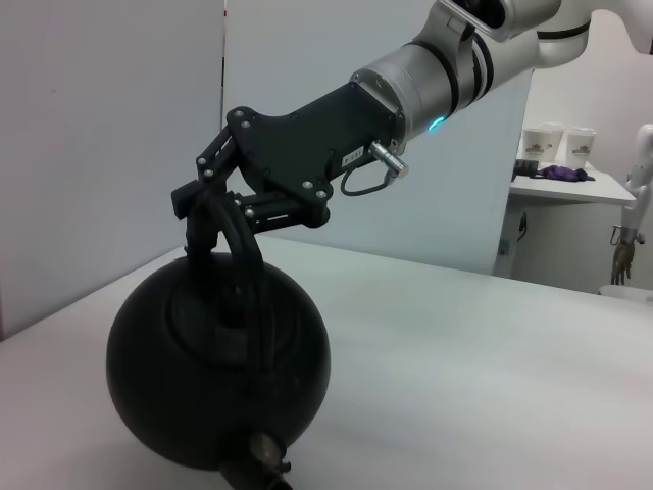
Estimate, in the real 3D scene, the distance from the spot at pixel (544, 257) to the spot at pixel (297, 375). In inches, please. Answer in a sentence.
The spot at pixel (297, 375) lies at a distance from the spot at pixel (544, 257) of about 71.0 inches.

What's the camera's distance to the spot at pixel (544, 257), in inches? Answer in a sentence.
The scene depth at the spot at pixel (544, 257) is 77.9 inches.

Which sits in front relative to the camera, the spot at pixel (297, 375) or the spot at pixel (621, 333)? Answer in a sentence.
Comparing the spot at pixel (297, 375) with the spot at pixel (621, 333), the nearer to the camera is the spot at pixel (297, 375).

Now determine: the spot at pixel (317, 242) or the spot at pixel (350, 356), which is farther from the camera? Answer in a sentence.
Between the spot at pixel (317, 242) and the spot at pixel (350, 356), the object deeper in the scene is the spot at pixel (317, 242).

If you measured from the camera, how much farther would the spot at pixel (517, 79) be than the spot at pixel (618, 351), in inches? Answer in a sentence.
The spot at pixel (517, 79) sits deeper in the scene than the spot at pixel (618, 351), by 5.3 inches.

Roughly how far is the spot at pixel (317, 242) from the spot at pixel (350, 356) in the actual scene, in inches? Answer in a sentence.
The distance separating the spot at pixel (317, 242) and the spot at pixel (350, 356) is roughly 13.6 inches.

